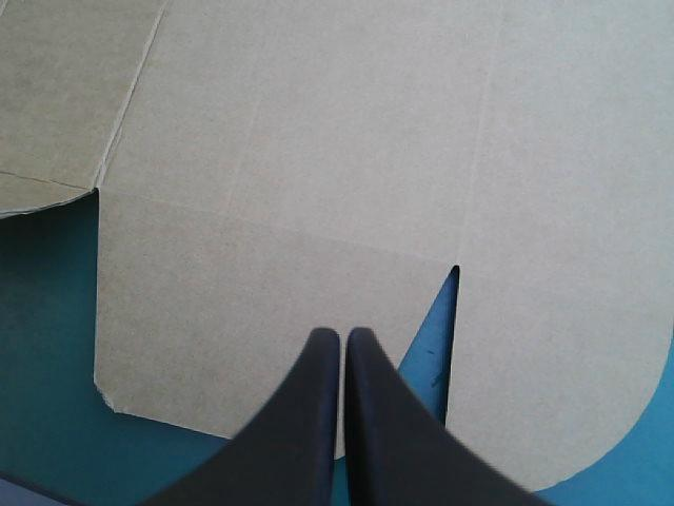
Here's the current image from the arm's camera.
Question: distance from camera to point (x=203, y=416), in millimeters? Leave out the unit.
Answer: 234

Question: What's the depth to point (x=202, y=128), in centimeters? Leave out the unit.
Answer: 27.5

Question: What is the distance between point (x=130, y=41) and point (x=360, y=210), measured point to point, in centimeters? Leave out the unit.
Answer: 16.1

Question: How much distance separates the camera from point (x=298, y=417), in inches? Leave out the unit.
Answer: 3.2

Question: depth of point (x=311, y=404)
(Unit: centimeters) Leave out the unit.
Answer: 8.6

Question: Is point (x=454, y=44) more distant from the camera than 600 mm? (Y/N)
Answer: N.

